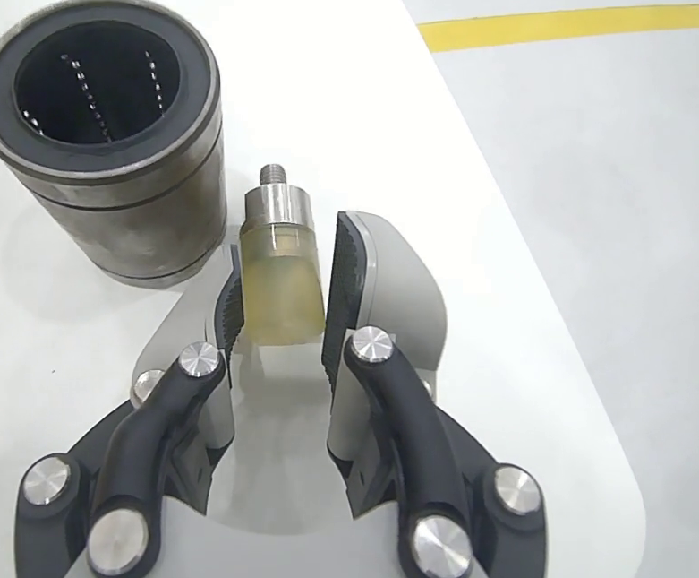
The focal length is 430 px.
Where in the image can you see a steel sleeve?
(112, 170)

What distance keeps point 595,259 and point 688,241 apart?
0.823ft

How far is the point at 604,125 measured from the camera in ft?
3.633

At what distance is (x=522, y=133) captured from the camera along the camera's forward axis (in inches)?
41.43

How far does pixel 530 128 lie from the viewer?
1062mm

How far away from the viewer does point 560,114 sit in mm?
1093

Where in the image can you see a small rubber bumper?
(271, 289)

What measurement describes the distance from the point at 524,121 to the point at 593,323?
0.484 m

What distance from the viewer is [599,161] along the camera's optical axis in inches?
42.08

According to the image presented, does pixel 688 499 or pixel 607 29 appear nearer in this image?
pixel 688 499

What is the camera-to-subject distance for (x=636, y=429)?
89.9 centimetres

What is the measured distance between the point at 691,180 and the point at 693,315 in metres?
0.349

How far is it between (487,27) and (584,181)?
0.491 m

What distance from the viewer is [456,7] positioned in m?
1.135

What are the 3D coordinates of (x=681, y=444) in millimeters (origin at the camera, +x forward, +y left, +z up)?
(912, -606, -285)

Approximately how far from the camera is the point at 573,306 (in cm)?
94.1

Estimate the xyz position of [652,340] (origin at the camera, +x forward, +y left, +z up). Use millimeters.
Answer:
(958, -595, -101)
